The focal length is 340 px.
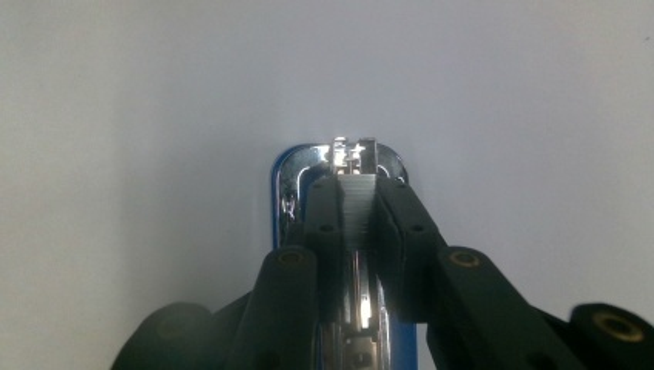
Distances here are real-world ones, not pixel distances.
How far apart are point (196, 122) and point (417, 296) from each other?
11.6cm

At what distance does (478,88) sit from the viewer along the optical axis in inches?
6.28

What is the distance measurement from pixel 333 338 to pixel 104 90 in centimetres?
13.9

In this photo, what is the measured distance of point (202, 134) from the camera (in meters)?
0.14

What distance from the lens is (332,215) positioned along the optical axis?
0.268 ft

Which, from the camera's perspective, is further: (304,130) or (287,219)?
(304,130)

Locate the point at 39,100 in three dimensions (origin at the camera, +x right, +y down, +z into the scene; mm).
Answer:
(-121, -36, 140)

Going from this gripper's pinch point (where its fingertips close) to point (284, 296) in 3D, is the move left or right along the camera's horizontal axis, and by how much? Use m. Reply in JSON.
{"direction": "left", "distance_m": 0.016}

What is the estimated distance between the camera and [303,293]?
0.06 m

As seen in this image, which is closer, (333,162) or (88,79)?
(333,162)

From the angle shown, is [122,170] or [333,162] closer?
[333,162]

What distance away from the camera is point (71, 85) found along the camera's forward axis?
0.14m

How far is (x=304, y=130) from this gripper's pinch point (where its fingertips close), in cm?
5.2

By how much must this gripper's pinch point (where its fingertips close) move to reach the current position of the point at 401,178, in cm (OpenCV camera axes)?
(1.8, -1.1, 0.8)

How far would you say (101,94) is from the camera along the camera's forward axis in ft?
0.47

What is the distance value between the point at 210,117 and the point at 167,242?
0.06 m

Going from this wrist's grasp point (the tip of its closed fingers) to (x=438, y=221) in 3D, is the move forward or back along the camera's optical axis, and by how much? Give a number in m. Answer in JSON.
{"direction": "forward", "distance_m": 0.036}

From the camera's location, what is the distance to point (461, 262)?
0.223ft

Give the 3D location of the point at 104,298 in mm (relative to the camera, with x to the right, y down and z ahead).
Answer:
(-88, 45, 132)

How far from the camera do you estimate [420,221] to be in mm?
78

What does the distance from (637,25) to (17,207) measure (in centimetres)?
30.2

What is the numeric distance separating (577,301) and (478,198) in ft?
0.21

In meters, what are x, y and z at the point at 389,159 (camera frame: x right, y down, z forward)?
(0.023, -0.010, 0.123)

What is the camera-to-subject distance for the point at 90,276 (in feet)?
0.43

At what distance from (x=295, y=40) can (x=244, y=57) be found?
0.03m
